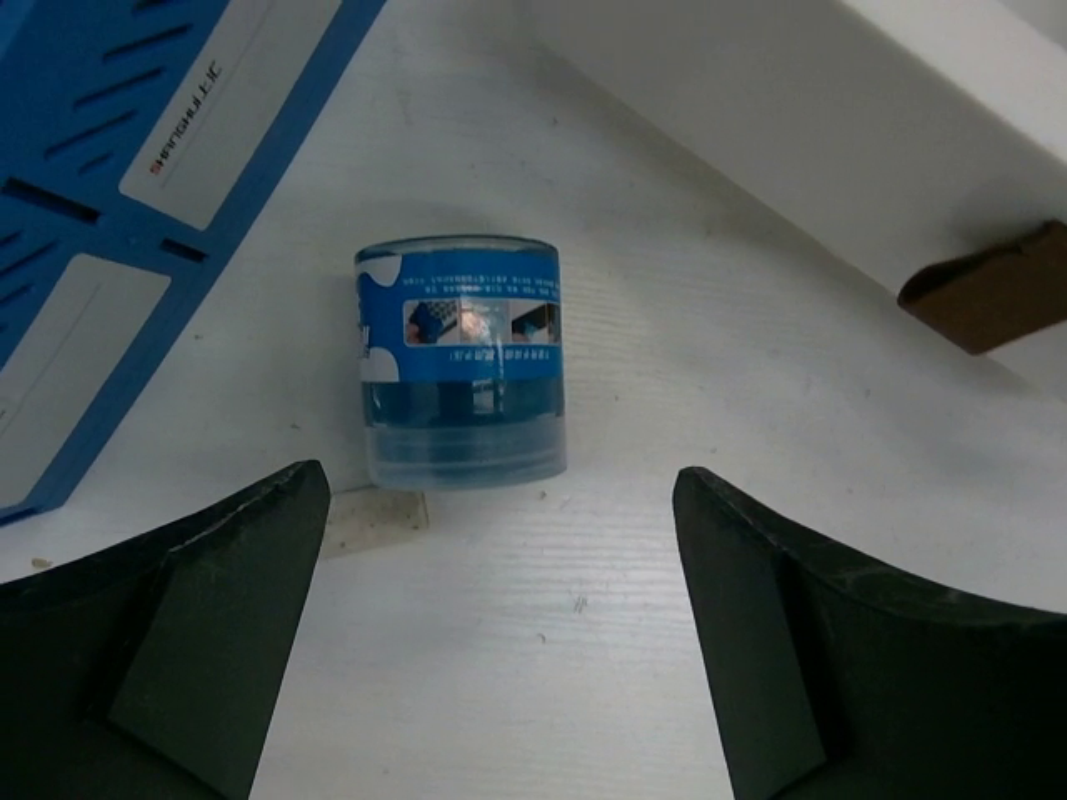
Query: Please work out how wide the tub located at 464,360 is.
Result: 2.3 inches
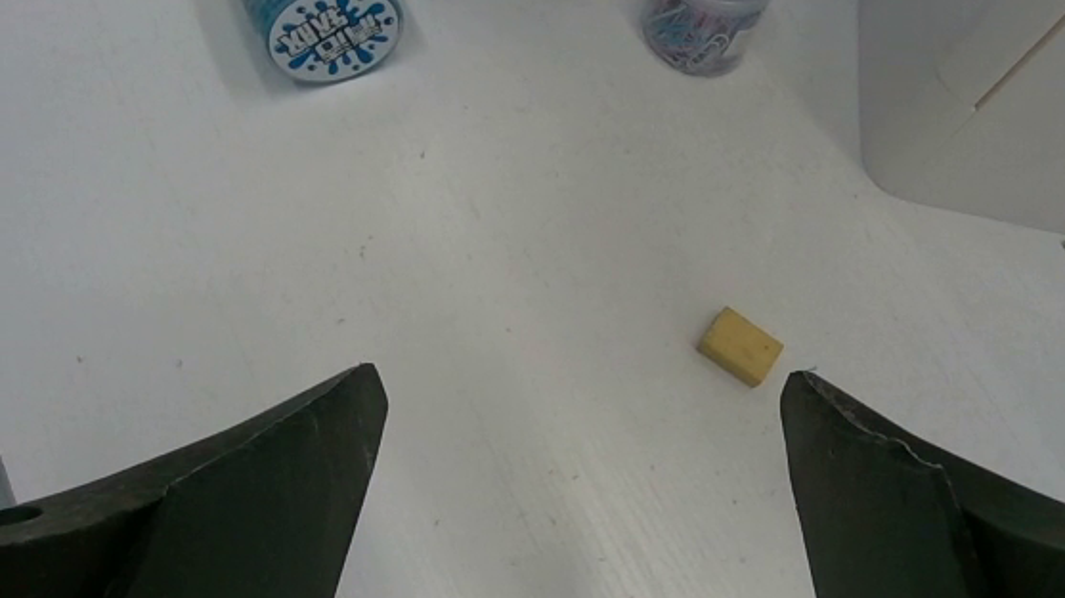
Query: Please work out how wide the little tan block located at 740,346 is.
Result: 0.9 inches
